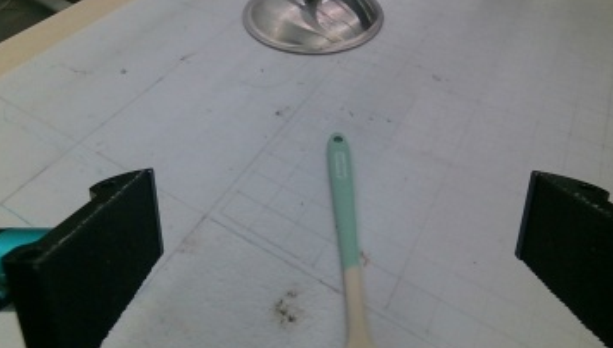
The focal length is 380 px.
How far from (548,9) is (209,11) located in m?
0.370

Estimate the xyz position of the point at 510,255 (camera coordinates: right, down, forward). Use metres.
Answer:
(0.125, 0.050, 0.230)

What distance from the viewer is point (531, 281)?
0.725 feet

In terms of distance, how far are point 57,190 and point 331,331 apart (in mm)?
208

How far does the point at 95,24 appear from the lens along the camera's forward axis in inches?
15.07

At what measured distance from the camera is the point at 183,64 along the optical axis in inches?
13.49

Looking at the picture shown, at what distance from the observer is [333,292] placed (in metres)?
0.216

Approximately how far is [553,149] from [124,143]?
326 millimetres

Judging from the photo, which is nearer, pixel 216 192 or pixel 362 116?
pixel 216 192

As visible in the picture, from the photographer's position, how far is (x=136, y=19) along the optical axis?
0.390m

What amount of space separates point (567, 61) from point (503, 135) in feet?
0.431

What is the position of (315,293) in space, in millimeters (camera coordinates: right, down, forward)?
(5, 68, 216)

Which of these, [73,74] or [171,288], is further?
[73,74]

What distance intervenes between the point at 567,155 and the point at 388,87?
0.145 meters

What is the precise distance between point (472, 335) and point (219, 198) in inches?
6.74

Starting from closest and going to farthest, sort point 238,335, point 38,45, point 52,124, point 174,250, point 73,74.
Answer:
point 238,335 → point 174,250 → point 52,124 → point 73,74 → point 38,45

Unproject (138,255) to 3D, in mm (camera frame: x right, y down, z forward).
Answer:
(-38, 18, 84)

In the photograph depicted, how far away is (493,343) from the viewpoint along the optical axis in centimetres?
20.0

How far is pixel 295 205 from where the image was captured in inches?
9.88

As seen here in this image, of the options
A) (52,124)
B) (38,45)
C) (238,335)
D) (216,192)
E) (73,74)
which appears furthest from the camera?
(38,45)

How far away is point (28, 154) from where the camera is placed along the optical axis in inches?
10.89

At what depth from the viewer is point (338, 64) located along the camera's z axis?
0.343 metres

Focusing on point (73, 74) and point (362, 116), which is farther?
point (73, 74)
